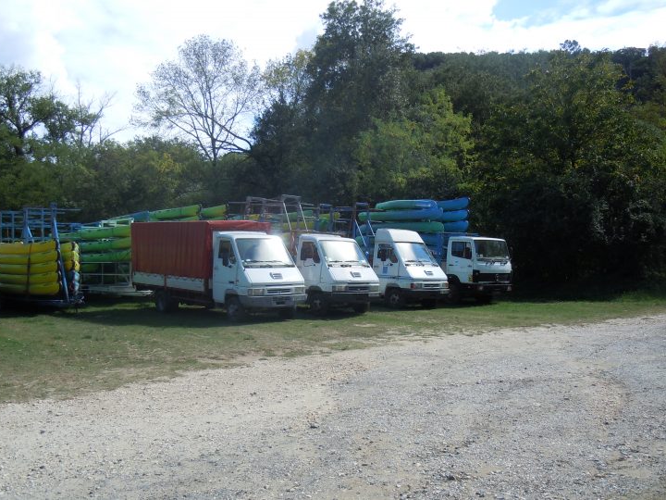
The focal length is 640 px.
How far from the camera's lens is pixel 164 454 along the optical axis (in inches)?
252

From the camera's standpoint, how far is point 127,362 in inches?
455

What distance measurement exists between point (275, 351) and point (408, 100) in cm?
3350

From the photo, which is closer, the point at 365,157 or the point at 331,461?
the point at 331,461

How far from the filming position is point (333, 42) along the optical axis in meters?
42.9

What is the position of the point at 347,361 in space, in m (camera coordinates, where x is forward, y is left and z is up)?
(11.60, -0.26, -2.01)

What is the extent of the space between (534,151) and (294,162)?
17.4 metres

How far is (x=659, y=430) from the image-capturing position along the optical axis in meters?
7.04

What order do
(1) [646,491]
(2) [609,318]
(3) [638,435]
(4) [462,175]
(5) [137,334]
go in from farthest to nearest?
(4) [462,175] → (2) [609,318] → (5) [137,334] → (3) [638,435] → (1) [646,491]

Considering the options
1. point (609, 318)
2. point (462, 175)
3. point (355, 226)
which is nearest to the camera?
point (609, 318)

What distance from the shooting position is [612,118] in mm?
27810

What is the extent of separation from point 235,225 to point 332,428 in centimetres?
1220

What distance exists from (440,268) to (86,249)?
43.0 ft

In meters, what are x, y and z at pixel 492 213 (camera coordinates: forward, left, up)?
(29.84, -7.38, 1.69)

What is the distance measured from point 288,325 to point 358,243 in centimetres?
812

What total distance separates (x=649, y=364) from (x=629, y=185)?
18.0 meters

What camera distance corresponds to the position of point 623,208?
27093mm

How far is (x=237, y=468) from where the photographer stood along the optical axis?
5987 mm

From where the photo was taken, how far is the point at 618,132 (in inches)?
1097

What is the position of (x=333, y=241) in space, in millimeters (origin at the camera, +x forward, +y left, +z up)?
(19954, -14, 273)

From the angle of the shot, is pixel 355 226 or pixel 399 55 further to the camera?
pixel 399 55

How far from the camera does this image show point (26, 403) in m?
8.62

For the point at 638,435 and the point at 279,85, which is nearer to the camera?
the point at 638,435
